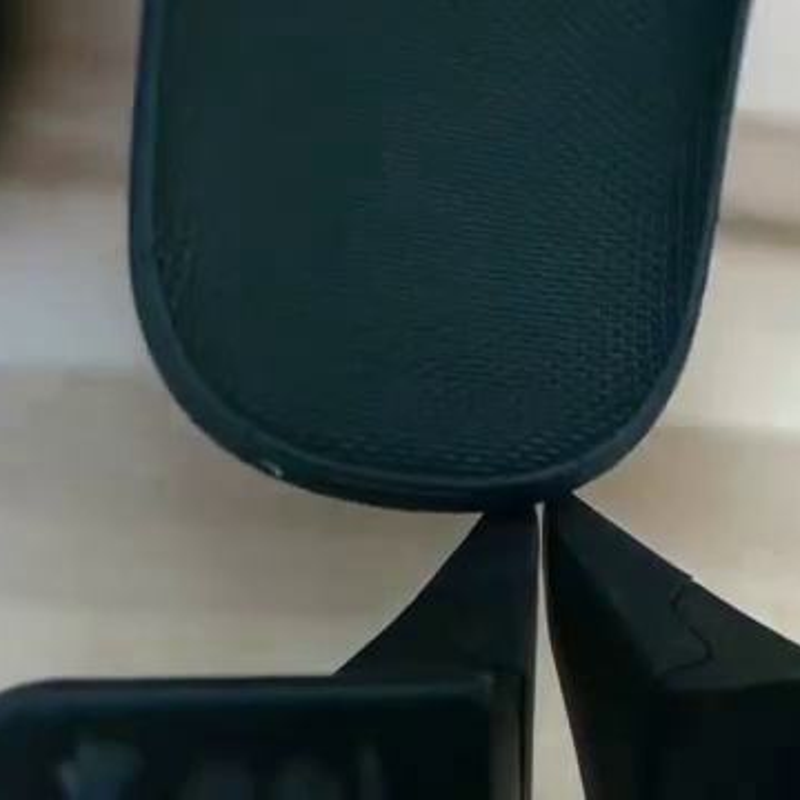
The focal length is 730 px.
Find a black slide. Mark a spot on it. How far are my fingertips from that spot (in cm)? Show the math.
Where the fingertips would meet: at (556, 524), depth ~ 10.9 cm
Black slide: at (427, 165), depth ~ 10.7 cm
Forward = object depth - fingertip depth = 10.7 - 10.9 = -0.2 cm
Right of the fingertips ~ -1.9 cm
Down from the fingertips ~ -5.3 cm
Total distance = sqrt(forward**2 + right**2 + down**2) = sqrt((-0.2)**2 + (-1.9)**2 + (-5.3)**2) = 5.6 cm
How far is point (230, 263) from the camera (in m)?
0.101
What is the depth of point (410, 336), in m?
0.103
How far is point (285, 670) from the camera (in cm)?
13.5
